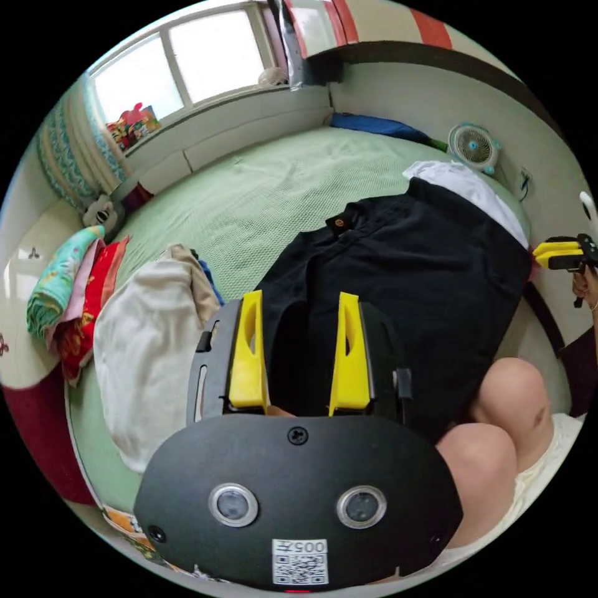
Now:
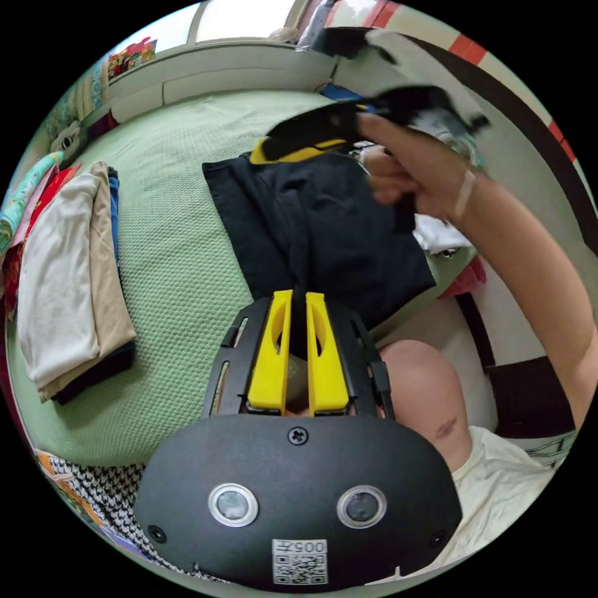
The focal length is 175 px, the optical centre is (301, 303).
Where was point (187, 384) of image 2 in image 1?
hidden
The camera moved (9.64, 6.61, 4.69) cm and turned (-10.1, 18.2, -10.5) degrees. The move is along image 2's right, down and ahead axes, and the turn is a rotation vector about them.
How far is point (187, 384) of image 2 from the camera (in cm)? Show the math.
In image 1: hidden, so can't triangulate
Depth ≈ 17.9 cm
